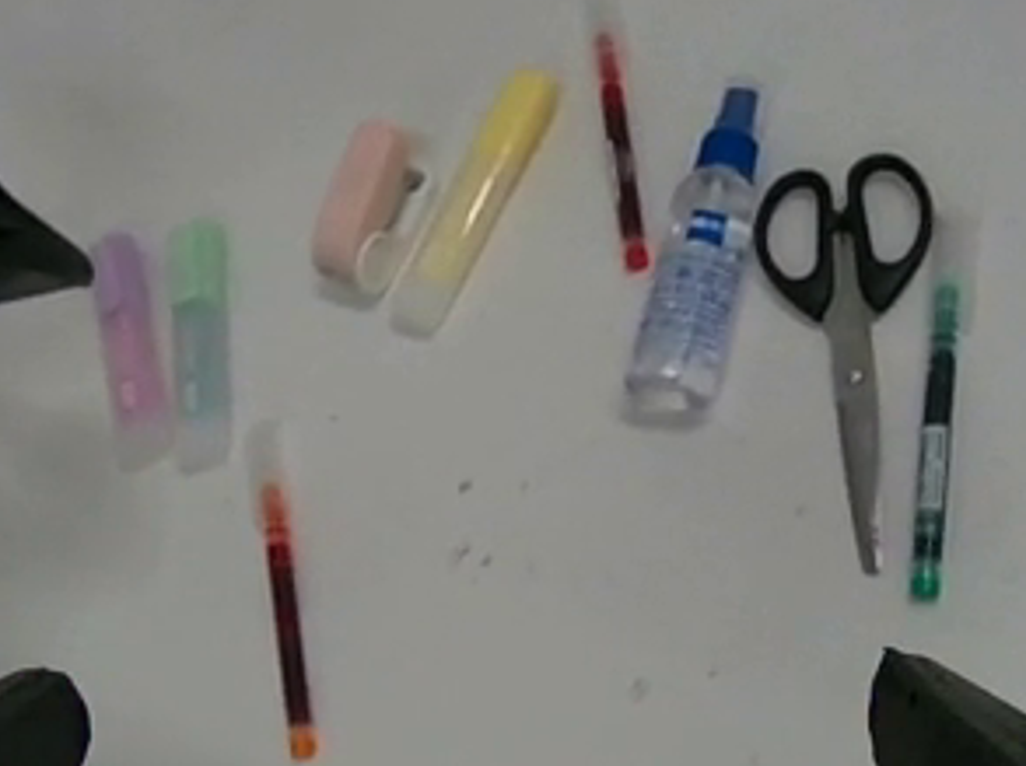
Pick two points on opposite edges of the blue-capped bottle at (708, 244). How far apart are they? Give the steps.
Physical size: about 13.2 cm
Endpoints: (664, 419), (748, 87)
Size in pixels = sqrt((748 - 664)^2 + (419 - 87)^2) = 342 px
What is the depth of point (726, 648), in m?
0.470
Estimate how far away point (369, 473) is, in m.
0.547
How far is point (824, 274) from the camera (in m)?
0.497
